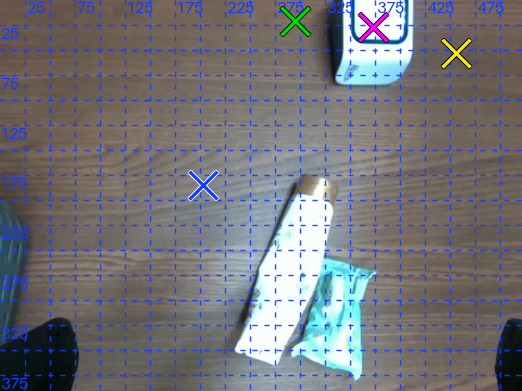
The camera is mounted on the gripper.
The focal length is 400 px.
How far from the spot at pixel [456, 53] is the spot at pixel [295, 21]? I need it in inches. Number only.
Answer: 9.2
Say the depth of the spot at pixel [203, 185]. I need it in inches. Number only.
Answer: 18.9
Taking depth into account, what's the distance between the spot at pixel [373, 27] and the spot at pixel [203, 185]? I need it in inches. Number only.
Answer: 10.9
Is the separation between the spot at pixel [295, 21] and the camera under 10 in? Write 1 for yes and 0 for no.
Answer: 0
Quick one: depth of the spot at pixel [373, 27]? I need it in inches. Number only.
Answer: 18.6
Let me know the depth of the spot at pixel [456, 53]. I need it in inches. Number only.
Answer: 21.9
